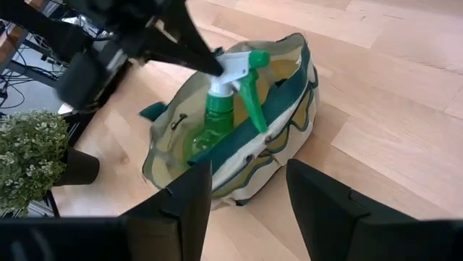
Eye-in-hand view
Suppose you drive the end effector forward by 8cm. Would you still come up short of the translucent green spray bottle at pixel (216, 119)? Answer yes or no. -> Yes
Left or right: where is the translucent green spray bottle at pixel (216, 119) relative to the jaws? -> Left.
